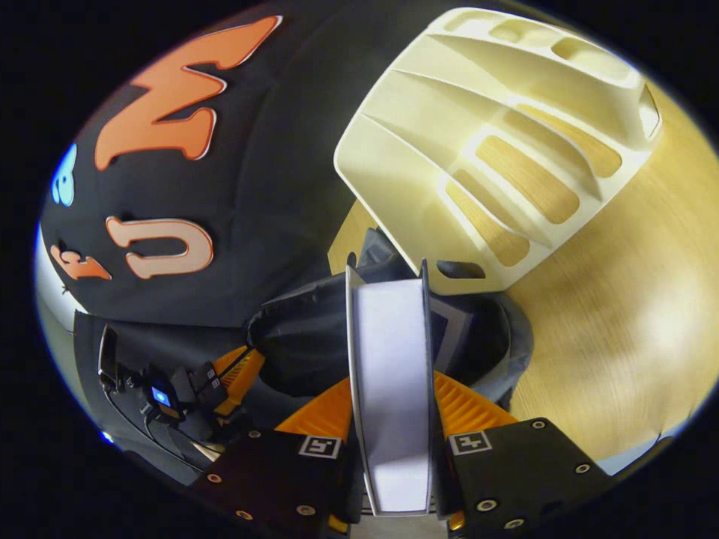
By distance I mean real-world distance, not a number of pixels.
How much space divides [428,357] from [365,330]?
0.096 feet

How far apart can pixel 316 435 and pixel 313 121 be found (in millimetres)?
491

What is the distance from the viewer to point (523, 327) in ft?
0.69

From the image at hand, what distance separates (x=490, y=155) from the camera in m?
0.28

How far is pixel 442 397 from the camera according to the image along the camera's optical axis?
0.10m

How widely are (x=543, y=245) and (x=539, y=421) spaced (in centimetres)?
24.1

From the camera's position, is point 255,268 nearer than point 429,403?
No

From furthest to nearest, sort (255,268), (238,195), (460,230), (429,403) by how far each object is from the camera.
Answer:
(255,268), (238,195), (460,230), (429,403)

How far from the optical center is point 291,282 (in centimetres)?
75.7

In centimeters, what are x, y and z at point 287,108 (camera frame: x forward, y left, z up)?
(31.8, 13.6, 31.7)

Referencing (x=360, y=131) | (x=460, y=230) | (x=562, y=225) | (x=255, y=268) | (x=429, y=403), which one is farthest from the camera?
(x=255, y=268)

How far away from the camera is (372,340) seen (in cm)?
9.7

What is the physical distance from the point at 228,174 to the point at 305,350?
39.6 cm

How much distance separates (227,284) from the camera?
2.066 feet

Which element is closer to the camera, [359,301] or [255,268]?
[359,301]

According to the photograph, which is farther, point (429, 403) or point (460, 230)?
point (460, 230)

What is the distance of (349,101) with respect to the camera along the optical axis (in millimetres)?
343

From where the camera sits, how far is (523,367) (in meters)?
0.20

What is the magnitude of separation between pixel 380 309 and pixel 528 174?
0.29 metres

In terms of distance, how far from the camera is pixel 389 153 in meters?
0.29

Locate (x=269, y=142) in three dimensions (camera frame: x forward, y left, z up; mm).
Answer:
(372, 177, 269)

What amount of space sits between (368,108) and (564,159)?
0.819 feet

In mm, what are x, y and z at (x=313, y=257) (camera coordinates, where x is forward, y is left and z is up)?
(710, 138, 39)
